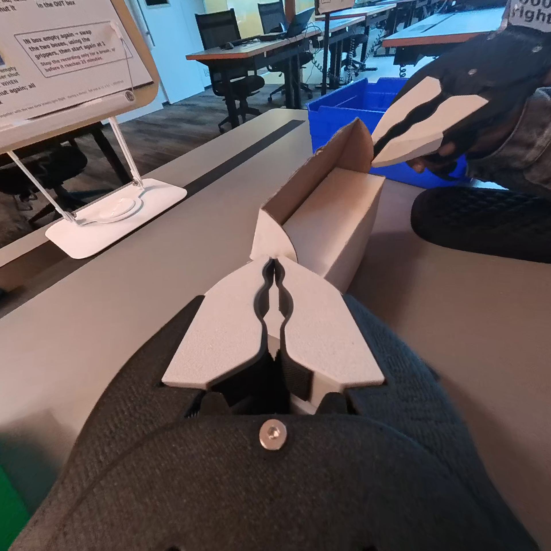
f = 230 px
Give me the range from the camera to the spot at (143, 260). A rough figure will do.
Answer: 0.34 metres
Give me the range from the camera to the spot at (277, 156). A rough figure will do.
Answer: 0.53 metres
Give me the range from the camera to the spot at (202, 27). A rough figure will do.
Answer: 2.41 metres
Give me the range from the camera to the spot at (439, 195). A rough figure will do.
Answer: 0.33 metres
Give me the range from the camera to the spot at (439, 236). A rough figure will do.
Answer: 0.29 metres
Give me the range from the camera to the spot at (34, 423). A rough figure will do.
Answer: 0.21 metres
